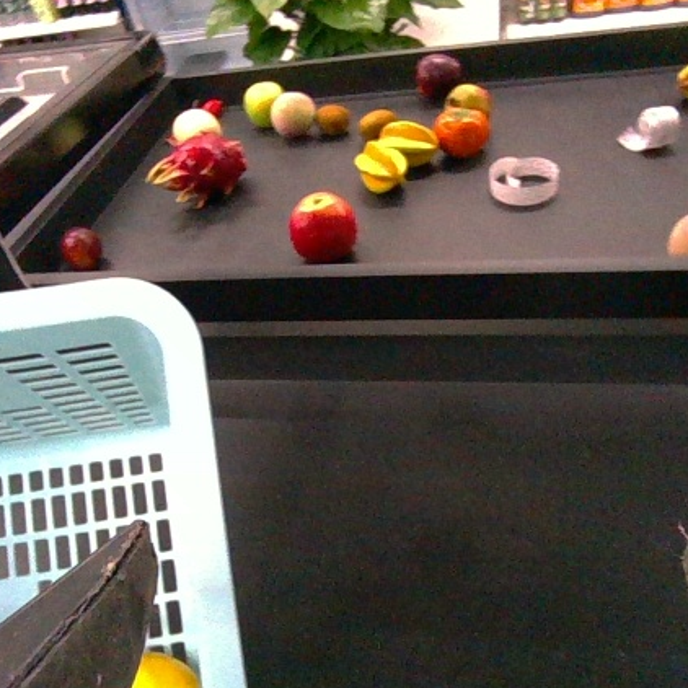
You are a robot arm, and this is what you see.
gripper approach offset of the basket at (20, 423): 26 cm
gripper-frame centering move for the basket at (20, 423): 22 cm left, then 15 cm down
